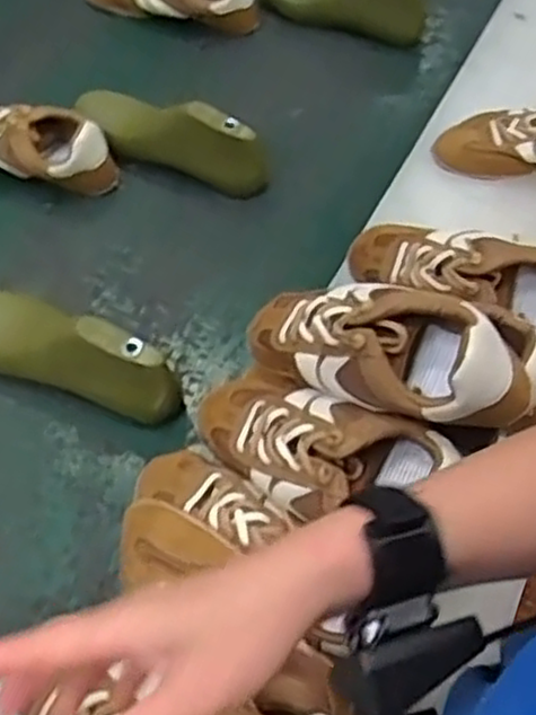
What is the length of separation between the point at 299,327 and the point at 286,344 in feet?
0.05

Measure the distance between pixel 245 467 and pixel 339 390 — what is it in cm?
8.8

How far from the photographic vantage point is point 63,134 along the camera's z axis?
2.931ft

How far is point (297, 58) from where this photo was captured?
1.04m

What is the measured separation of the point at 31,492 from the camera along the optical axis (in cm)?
68.1

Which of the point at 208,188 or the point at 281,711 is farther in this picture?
the point at 208,188

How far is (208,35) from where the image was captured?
1.03 metres

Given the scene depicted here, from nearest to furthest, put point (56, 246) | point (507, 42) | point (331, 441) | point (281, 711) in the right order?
point (281, 711) < point (331, 441) < point (56, 246) < point (507, 42)

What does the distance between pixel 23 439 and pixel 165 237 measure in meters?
0.25

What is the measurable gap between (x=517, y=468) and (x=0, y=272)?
0.60 meters

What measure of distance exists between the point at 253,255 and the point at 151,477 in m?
0.29

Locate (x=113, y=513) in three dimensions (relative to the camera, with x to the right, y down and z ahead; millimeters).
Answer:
(-122, 124, 673)

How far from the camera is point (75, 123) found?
34.56 inches

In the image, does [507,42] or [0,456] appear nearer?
[0,456]

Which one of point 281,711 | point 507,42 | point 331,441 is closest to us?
point 281,711

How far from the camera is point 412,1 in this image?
3.297ft

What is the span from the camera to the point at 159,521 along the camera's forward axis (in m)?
0.56

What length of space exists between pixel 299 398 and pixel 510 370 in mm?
155

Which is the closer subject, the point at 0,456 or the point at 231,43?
the point at 0,456

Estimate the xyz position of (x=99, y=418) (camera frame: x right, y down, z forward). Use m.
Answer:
(-0.143, 0.052, 0.719)

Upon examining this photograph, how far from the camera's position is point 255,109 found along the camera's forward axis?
1.04 metres

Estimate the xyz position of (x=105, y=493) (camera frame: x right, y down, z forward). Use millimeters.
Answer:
(-130, 108, 679)

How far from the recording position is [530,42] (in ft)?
3.37
